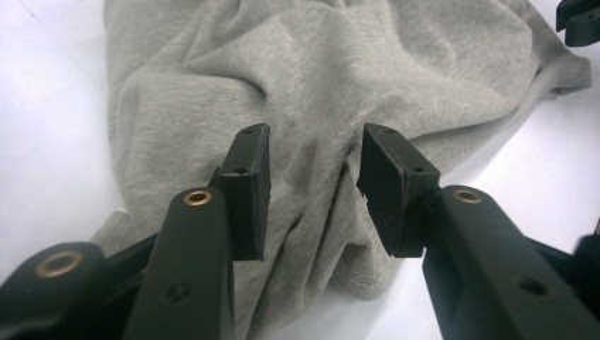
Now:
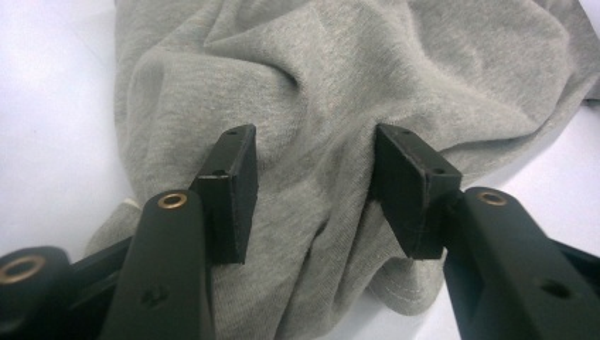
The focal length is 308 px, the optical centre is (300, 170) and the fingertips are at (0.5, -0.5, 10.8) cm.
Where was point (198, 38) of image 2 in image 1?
[180, 58]
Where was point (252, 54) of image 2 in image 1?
[224, 69]
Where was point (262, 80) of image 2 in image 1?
[232, 92]
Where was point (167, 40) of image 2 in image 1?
[152, 61]
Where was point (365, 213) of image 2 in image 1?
[332, 211]
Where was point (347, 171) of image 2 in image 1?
[316, 171]
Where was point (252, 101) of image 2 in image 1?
[225, 112]
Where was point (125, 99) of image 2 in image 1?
[115, 118]
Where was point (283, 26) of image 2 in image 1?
[249, 41]
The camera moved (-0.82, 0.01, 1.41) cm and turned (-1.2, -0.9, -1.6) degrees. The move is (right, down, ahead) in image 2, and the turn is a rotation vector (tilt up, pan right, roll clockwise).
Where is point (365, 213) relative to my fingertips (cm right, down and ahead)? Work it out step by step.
Match in image 1: (332, 211)
Lens distortion: small
Corrected for the turn = (332, 211) rotated by (1.2, 0.9, 1.6) degrees = (336, 205)
Shift in x = 336 - 365 = -29 px
Pixels from centre = 336 - 300 = 36 px
Depth = (focal length * move right - pixels from centre * move ahead) / shift = (308 * (-0.82) - 36 * 1.41) / (-29) = (-252.56 - 50.76) / (-29) = -303.32 / (-29) = 10.5 cm
Right of the camera = (x - centre x) * depth / focal length = (365 - 300) * 10.5 / 308 = 2.2 cm
Down from the camera = (y - centre y) * depth / focal length = (213 - 170) * 10.5 / 308 = 1.5 cm
Offset = (right, down, depth) - fingertips = (2.2, 1.5, 10.5) - (0.5, -0.5, 10.8) = (1.7, 2.0, -0.3) cm
Between the fingers? maybe
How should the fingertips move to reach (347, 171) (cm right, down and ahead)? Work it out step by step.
Match in image 1: (316, 171)
Lens distortion: small
Corrected for the turn = (316, 171) rotated by (1.2, 0.9, 1.6) degrees = (321, 165)
Shift in x = 321 - 347 = -26 px
Pixels from centre = 321 - 300 = 21 px
Depth = (focal length * move right - pixels from centre * move ahead) / shift = (308 * (-0.82) - 21 * 1.41) / (-26) = (-252.56 - 29.61) / (-26) = -282.17 / (-26) = 10.9 cm
Right of the camera = (x - centre x) * depth / focal length = (347 - 300) * 10.9 / 308 = 1.7 cm
Down from the camera = (y - centre y) * depth / focal length = (171 - 170) * 10.9 / 308 = 0.0 cm
Offset = (right, down, depth) - fingertips = (1.7, 0.0, 10.9) - (0.5, -0.5, 10.8) = (1.2, 0.5, 0.1) cm
Between the fingers? yes
